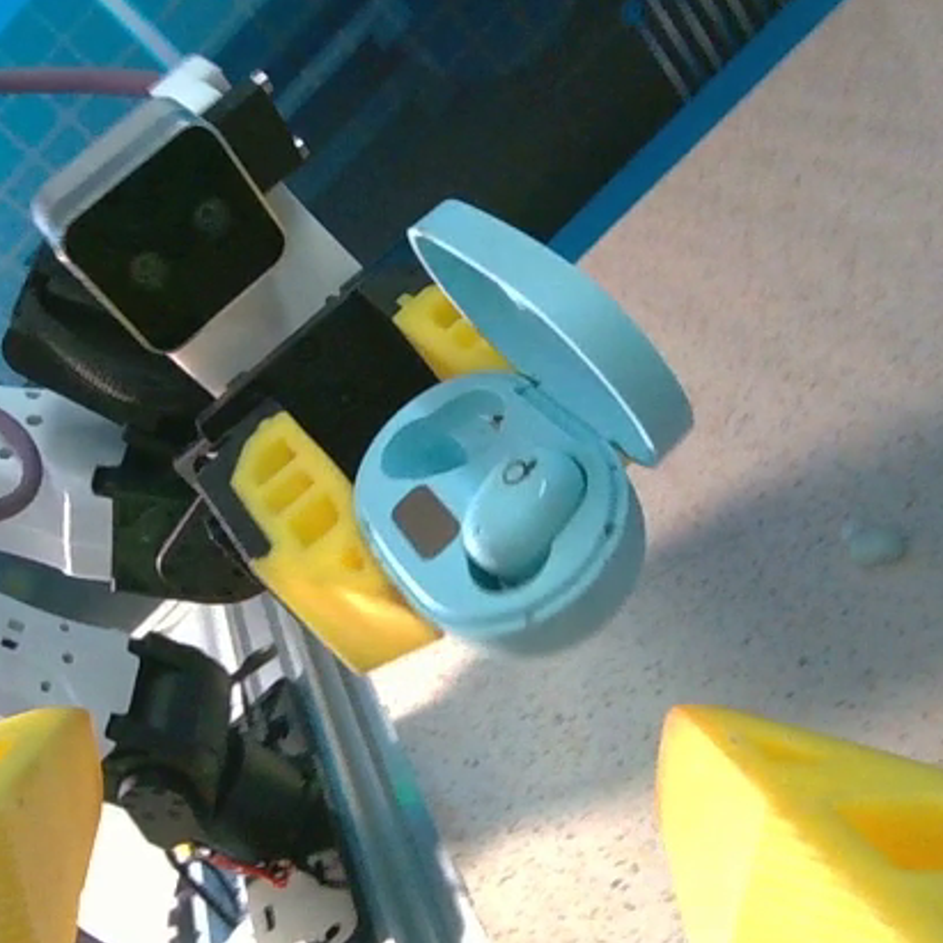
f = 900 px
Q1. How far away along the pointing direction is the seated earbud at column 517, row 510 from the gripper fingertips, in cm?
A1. 4.6 centimeters

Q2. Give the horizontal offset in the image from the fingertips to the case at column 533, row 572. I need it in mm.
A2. right 23 millimeters

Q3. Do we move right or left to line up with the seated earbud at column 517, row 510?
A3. right

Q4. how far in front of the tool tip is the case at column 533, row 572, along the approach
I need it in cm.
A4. 4.1 centimeters

